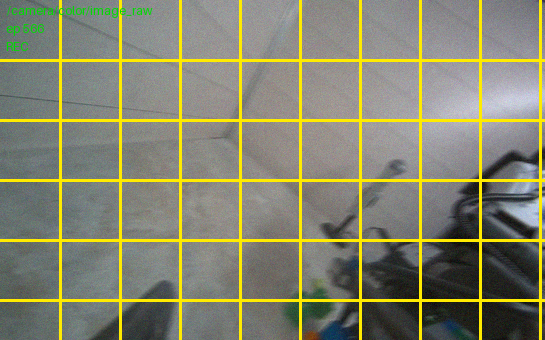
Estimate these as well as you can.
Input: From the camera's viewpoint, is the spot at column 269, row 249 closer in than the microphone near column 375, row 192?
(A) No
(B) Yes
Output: (B) Yes
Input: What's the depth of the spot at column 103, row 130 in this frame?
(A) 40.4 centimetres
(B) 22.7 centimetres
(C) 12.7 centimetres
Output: (A) 40.4 centimetres
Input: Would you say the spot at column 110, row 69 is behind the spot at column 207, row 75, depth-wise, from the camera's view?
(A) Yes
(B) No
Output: (B) No
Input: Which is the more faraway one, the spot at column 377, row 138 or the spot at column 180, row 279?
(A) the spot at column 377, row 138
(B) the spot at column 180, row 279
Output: (A) the spot at column 377, row 138
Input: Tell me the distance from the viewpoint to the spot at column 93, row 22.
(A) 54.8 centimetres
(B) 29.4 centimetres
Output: (B) 29.4 centimetres
